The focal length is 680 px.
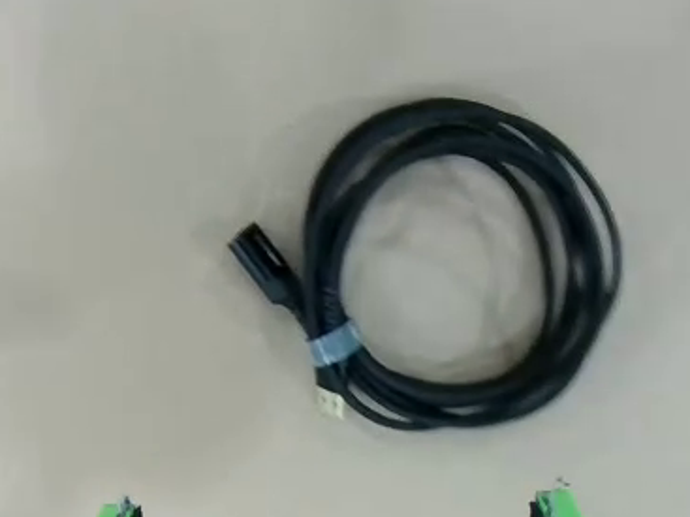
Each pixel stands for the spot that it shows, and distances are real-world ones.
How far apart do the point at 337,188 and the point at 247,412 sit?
3.88 inches

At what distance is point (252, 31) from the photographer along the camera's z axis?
0.884ft

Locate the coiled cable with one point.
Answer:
[463, 266]

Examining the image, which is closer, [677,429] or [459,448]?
[459,448]

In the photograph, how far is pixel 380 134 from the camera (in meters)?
0.27

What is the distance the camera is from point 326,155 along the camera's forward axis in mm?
276

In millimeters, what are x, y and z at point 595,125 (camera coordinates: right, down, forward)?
(115, -64, 298)

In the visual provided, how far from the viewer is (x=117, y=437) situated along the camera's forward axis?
0.27 meters

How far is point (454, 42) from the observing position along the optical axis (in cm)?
28.5

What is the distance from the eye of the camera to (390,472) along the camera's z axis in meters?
0.29

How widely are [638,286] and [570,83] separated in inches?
3.95

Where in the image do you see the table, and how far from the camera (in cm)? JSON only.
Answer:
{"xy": [23, 408], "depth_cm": 25.7}

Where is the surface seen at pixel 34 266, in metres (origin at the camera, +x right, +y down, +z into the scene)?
(-0.125, 0.001, 0.257)

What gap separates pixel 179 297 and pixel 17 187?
0.08 meters

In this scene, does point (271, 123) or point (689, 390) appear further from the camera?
point (689, 390)

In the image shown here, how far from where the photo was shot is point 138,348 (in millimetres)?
265

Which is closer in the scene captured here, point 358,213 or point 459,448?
point 358,213

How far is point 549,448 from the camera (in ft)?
0.98

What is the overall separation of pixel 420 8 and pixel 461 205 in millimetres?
88
